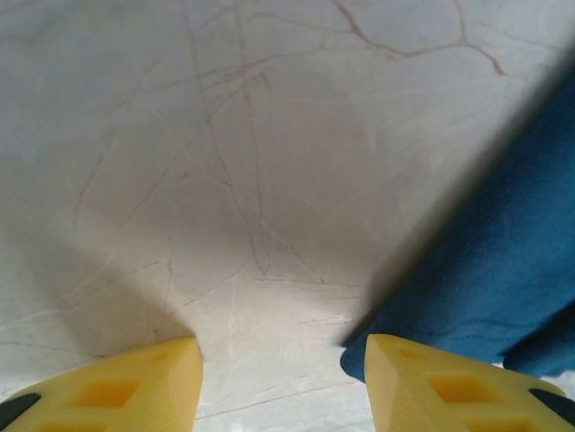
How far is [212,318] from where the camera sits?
8.3 centimetres

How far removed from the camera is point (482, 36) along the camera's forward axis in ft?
0.184

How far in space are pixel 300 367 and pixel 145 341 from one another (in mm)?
48

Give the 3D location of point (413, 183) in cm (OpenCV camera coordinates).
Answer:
(2.5, -0.6, 7.2)

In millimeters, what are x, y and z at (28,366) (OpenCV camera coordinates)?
(-57, 33, 78)

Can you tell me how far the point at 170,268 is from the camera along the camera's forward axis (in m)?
0.070

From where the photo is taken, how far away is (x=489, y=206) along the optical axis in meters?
0.077

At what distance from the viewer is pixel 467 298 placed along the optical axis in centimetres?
8.8

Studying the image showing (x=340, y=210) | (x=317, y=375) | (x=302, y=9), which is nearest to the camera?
(x=302, y=9)

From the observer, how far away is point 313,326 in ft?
0.316

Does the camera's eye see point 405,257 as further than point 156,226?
Yes

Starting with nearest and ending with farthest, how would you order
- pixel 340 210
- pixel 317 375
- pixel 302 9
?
pixel 302 9, pixel 340 210, pixel 317 375

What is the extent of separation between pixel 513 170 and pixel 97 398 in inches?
3.70

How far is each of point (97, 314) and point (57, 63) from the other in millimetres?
50

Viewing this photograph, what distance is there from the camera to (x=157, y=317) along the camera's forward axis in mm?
78

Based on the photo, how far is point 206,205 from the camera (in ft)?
0.206

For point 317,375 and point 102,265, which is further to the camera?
point 317,375

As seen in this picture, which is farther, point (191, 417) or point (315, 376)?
point (315, 376)

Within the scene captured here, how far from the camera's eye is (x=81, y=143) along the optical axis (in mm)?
51

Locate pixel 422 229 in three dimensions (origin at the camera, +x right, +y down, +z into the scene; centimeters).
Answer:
(3.0, 0.3, 8.2)

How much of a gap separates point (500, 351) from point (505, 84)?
0.297ft

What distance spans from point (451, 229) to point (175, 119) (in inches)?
2.52
